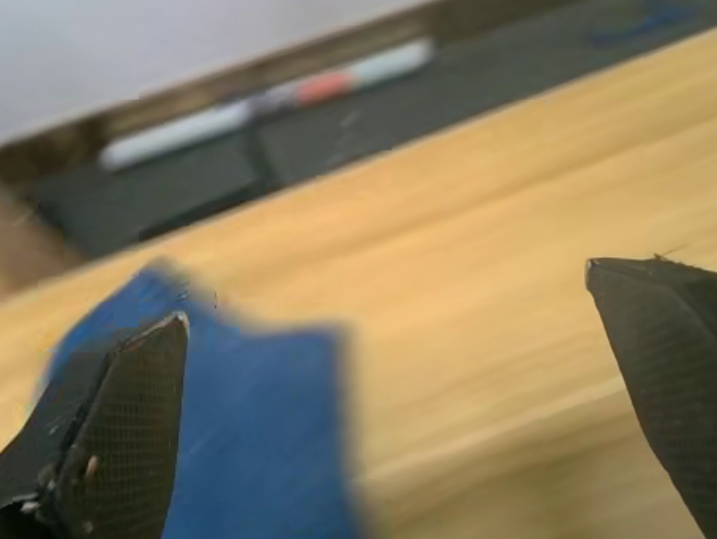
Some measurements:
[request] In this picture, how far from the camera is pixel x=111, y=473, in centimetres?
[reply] That's 7.2 cm.
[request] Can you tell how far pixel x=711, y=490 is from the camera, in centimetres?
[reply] Estimated at 7.6 cm.
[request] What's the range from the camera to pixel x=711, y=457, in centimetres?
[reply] Maybe 7.5 cm.
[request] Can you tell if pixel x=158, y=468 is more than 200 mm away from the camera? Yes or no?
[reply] no
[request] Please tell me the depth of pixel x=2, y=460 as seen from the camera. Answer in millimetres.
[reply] Estimated at 66 mm.
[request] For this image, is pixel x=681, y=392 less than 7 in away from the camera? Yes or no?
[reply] yes
